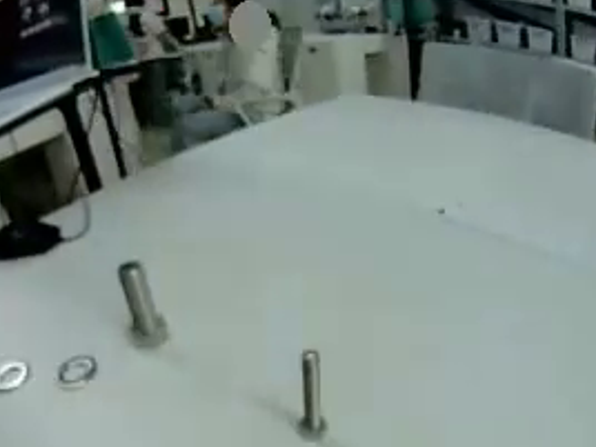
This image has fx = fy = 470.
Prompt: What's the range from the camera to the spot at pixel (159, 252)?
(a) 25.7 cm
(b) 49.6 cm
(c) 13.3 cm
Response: b

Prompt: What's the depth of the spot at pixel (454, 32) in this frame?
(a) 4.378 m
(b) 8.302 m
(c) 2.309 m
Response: a

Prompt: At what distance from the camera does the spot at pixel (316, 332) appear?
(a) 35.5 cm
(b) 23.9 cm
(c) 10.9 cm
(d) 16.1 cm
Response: a

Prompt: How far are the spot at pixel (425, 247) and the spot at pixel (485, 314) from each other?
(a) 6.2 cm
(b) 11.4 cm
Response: b

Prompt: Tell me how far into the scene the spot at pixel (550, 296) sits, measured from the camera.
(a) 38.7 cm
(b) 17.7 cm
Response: a

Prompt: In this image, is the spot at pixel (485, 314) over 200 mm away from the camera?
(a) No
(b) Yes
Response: b

